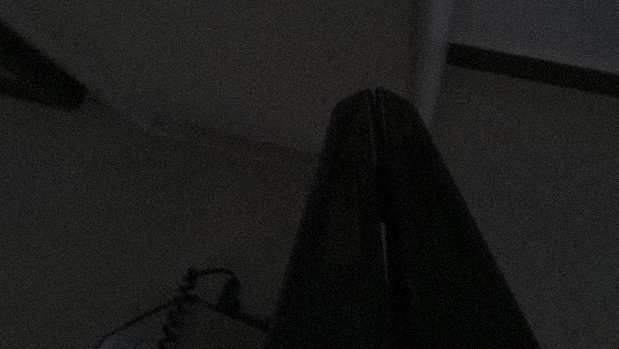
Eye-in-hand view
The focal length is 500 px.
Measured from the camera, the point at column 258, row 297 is 0.926 metres away.
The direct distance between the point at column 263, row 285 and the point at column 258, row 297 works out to 0.023 metres.
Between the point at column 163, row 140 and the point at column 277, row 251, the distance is 0.327 metres.
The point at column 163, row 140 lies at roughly 1.028 metres from the camera.
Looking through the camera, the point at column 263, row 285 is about 0.929 metres away.
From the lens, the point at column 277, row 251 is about 0.939 metres away.
